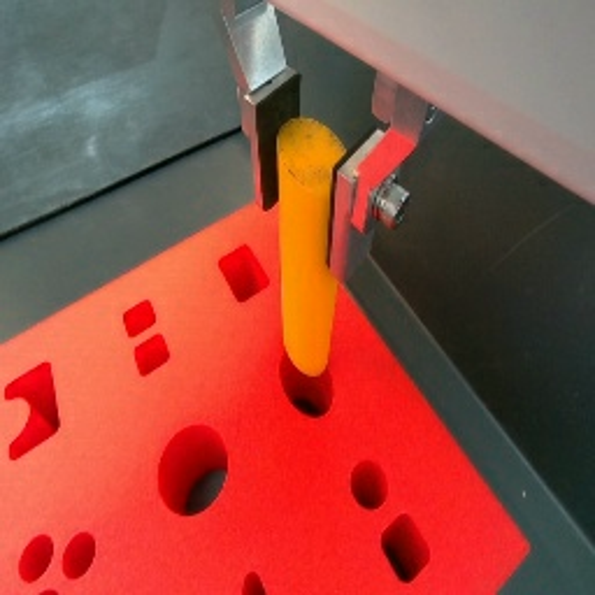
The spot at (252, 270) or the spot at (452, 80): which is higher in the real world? the spot at (452, 80)
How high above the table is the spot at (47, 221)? 0.0 centimeters
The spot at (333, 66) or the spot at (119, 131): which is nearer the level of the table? the spot at (119, 131)
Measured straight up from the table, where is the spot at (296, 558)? 5.1 centimeters
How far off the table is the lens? 23.2 centimeters
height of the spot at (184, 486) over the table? 1.6 centimeters
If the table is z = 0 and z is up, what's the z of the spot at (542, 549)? 0.0 centimeters
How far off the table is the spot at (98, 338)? 4.9 centimeters
